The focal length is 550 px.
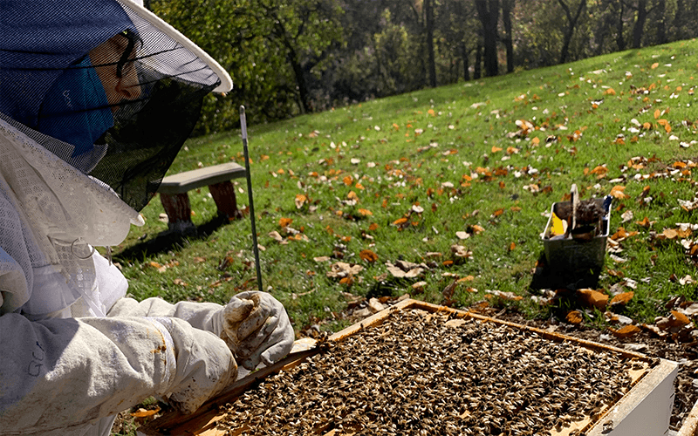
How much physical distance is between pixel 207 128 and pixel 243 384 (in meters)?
13.4

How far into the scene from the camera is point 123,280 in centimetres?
238

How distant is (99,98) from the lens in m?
1.76

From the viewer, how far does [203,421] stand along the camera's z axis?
1954mm

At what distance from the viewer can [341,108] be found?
561 inches

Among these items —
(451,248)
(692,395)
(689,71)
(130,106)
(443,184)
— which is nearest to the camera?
(130,106)

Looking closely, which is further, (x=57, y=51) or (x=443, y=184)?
(x=443, y=184)

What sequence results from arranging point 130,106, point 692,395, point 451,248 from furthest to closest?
point 451,248 → point 692,395 → point 130,106

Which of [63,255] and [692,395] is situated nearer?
[63,255]

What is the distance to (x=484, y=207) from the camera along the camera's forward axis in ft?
17.7

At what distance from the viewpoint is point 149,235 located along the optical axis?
6031mm

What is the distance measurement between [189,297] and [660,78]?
809 centimetres

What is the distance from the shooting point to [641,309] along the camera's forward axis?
3.44 m

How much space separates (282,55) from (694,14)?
1942 cm

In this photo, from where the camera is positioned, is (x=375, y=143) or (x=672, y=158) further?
(x=375, y=143)

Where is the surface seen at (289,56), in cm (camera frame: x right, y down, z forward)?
(-196, -530, 1806)

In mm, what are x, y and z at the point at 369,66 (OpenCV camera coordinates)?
(880, -6499, 23688)

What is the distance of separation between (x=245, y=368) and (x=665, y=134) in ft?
18.8

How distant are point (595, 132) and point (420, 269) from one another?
3655 millimetres

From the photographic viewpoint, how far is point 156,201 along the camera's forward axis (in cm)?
752

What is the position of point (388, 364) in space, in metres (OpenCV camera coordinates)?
(0.16, 0.59, 2.21)

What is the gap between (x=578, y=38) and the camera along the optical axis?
1093 inches

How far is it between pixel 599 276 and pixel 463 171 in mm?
2847
